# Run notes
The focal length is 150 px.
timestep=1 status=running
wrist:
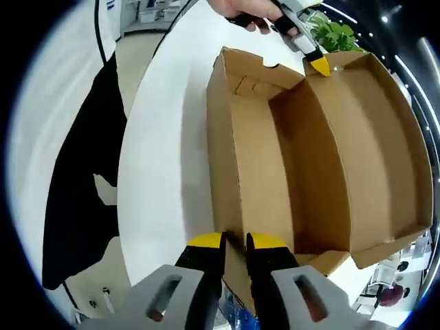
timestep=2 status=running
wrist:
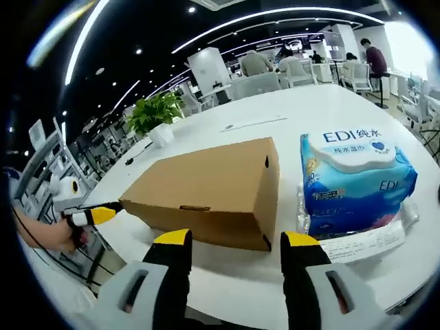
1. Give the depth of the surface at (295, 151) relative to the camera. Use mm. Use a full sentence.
The surface at (295, 151) is at a depth of 325 millimetres.
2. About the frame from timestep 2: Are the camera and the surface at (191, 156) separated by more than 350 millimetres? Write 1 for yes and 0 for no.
0
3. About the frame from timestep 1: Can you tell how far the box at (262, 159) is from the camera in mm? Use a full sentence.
Looking through the camera, the box at (262, 159) is about 217 millimetres away.
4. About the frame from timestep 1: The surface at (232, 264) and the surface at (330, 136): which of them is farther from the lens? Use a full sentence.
Of the surface at (232, 264) and the surface at (330, 136), the one with the larger depth is the surface at (330, 136).
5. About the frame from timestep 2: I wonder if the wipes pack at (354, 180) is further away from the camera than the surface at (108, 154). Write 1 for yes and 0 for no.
0
